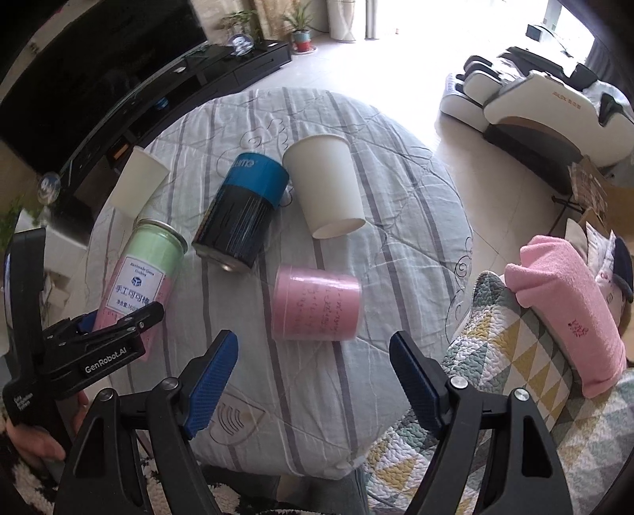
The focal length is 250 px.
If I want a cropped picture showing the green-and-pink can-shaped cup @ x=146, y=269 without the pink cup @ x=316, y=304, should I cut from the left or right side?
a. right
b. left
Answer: a
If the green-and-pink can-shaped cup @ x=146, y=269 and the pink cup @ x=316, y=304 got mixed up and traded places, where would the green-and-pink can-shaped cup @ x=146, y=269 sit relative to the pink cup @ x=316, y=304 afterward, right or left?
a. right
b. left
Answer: a
